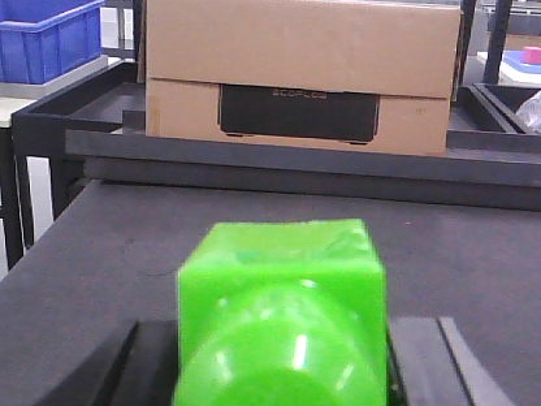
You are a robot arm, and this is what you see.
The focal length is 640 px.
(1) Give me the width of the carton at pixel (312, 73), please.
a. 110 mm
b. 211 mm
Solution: b
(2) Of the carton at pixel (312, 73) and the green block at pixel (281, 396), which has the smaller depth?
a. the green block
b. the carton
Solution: a
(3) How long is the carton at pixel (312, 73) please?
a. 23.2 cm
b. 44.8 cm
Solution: b
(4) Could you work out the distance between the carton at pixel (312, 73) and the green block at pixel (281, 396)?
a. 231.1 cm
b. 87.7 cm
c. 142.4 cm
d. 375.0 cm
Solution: b
